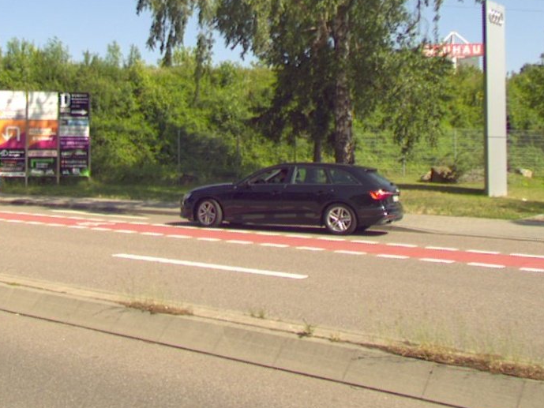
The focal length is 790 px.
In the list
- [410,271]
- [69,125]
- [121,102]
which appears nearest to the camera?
[410,271]

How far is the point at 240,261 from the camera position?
1109 centimetres

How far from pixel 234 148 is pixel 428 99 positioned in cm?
1642

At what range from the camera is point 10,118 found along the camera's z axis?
30.5 meters

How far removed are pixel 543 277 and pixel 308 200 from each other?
6.21 m

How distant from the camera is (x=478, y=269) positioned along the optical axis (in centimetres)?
1116

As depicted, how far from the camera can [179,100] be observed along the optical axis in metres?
41.0

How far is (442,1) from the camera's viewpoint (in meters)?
29.1

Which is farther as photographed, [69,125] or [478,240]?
[69,125]

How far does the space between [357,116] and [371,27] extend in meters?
4.42

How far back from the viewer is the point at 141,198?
26299 mm

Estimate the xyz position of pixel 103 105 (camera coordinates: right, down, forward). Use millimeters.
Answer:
(-8524, -4790, 38828)

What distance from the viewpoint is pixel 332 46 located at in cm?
2626

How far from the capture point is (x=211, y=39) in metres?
21.8

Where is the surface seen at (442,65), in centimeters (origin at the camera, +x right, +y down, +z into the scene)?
(531, -429, 2570)

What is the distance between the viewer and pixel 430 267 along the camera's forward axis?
1094 cm

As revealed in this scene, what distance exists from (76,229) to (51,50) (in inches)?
1036

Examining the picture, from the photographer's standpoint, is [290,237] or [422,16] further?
[422,16]

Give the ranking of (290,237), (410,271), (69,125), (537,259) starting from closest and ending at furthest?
1. (410,271)
2. (537,259)
3. (290,237)
4. (69,125)

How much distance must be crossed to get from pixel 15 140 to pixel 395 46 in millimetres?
15152

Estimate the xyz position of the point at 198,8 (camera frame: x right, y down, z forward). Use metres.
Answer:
(-2.04, -5.28, 21.47)

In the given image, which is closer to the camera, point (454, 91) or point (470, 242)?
point (470, 242)

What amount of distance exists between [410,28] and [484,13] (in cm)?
279
